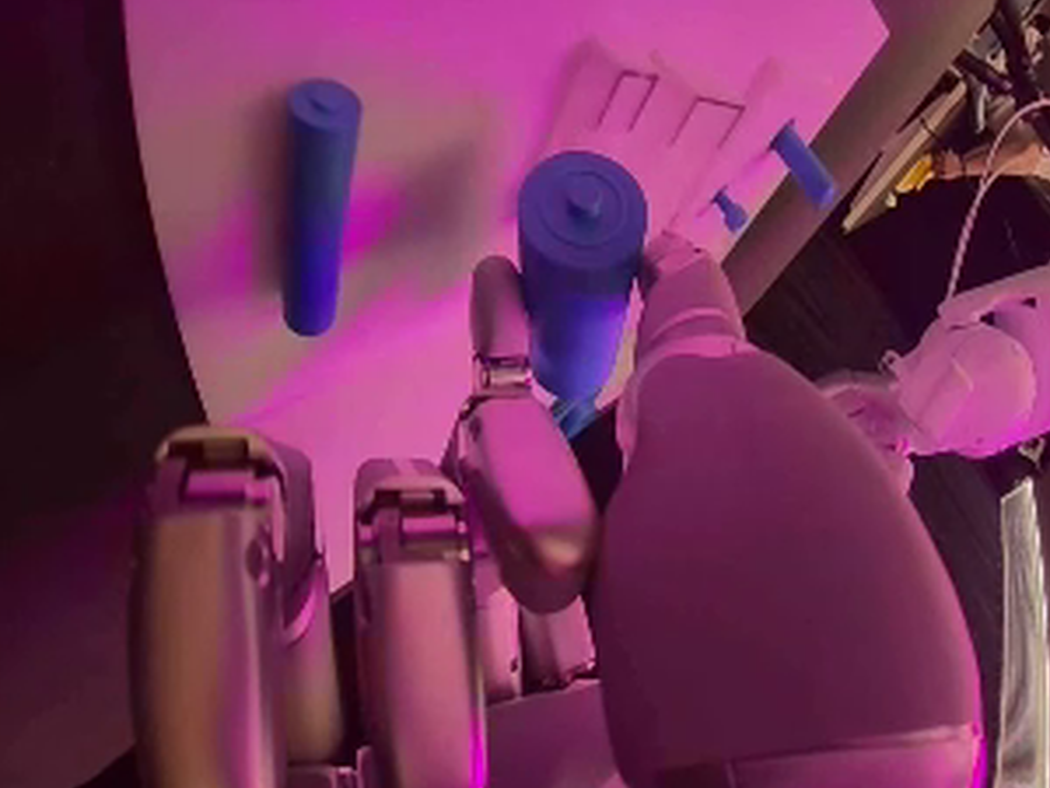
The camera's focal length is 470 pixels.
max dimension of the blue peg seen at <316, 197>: 4.8 cm
